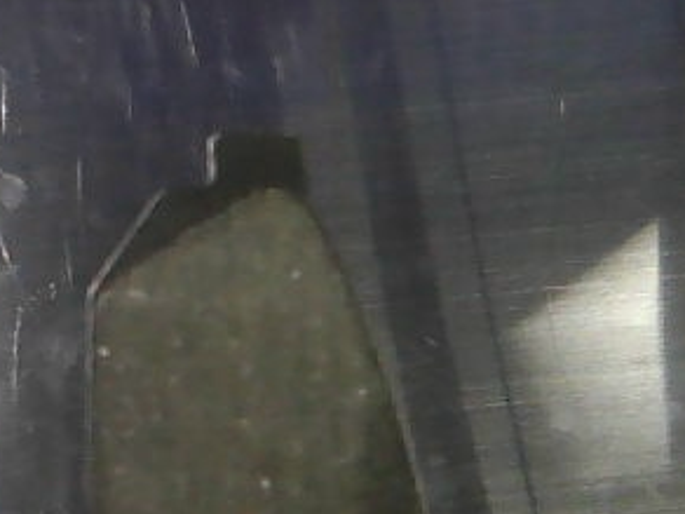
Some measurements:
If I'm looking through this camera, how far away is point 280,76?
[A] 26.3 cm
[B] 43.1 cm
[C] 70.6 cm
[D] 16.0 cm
[A] 26.3 cm
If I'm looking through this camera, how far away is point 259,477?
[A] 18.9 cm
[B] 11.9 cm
[B] 11.9 cm
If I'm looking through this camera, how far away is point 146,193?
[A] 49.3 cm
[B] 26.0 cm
[B] 26.0 cm
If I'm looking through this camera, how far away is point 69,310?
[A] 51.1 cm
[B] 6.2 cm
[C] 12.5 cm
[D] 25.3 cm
[D] 25.3 cm
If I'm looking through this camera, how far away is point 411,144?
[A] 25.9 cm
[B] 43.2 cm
[A] 25.9 cm
